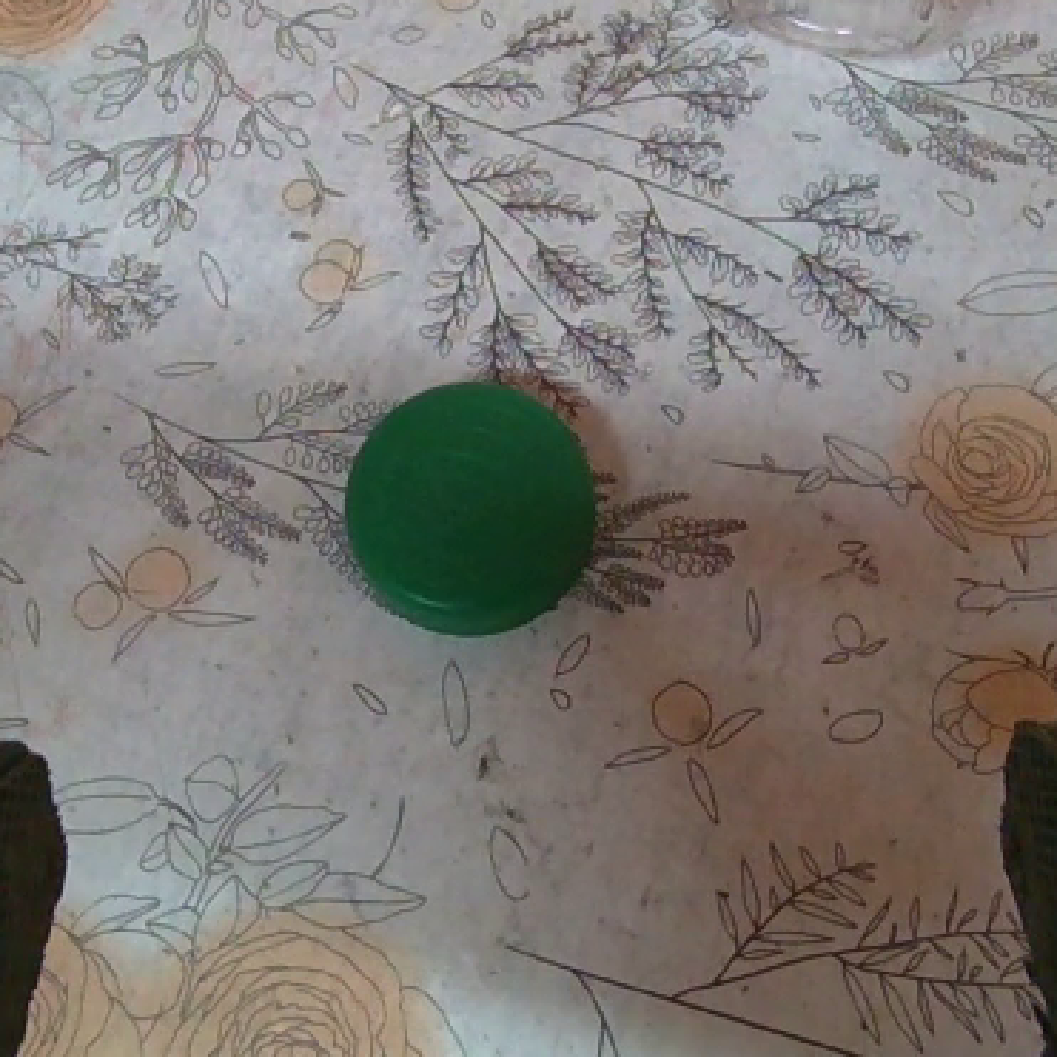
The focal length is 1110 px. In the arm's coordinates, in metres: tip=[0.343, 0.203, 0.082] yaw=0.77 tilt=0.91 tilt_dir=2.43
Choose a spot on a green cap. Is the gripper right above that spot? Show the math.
Green cap: pixel (471, 508)
Where the gripper would land: (580, 849)
Gap right in the picture ≈ -0.014 m
Gap up in the picture ≈ 0.049 m
Picture right, in the arm's axes = (cos(yaw), sin(yaw)) = (cos(0.77), sin(0.77)) = (0.718, 0.696)
Picture up, in the arm's axes = (-sin(yaw), cos(yaw)) = (-0.696, 0.718)
Move = gap right · picture right + gap up · picture up = -0.014 · (0.718, 0.696) + 0.049 · (-0.696, 0.718) = (-0.044, 0.025) m
Goal = tip + move = (0.343, 0.203) + (-0.044, 0.025) = (0.299, 0.228) m
Distance to move = √((-0.044)² + 0.025²) = 0.051 m
Lined up (within 0.02 m)? 0.051 ≥ 0.02, so no
